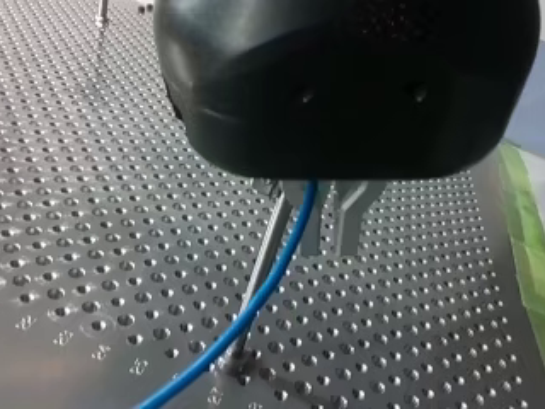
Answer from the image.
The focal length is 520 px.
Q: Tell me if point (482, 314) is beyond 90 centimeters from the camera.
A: no
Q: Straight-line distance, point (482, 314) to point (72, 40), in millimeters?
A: 533 millimeters
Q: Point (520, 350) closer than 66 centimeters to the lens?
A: yes
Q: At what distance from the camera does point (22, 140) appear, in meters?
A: 0.40 meters
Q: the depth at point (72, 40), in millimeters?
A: 619 millimeters
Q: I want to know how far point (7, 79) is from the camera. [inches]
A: 19 inches
